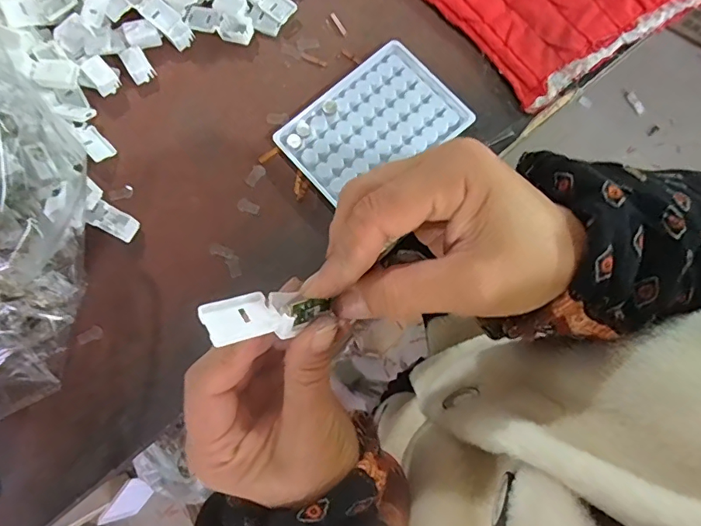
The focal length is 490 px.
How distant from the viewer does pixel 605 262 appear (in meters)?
0.197

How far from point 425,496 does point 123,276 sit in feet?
0.831

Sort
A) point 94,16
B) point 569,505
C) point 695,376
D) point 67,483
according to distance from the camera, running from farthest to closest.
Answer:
1. point 94,16
2. point 67,483
3. point 695,376
4. point 569,505

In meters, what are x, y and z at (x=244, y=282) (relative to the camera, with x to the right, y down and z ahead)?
(-0.078, 0.015, 0.360)

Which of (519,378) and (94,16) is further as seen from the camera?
(94,16)

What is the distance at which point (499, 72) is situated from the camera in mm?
393

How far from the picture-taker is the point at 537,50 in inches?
15.47

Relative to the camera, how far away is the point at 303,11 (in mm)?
404

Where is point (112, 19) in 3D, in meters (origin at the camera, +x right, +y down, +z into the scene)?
(-0.185, -0.189, 0.380)

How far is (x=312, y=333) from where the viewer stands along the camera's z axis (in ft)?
0.662

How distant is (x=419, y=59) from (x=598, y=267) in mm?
256

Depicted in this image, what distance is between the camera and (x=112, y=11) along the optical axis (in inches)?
14.93

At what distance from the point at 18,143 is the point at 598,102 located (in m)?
1.233

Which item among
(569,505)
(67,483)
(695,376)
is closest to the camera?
(569,505)

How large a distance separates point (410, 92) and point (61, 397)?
1.120ft

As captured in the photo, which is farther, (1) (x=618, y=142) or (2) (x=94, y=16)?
(1) (x=618, y=142)

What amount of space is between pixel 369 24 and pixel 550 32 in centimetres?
14.7

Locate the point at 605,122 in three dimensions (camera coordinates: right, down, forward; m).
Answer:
(0.620, -0.340, 1.185)

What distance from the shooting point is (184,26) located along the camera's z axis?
39.1cm

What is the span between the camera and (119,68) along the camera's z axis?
38.8 centimetres

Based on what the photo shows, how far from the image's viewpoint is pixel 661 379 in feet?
0.678

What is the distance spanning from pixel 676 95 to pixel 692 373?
1261mm

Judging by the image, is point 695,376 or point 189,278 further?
point 189,278
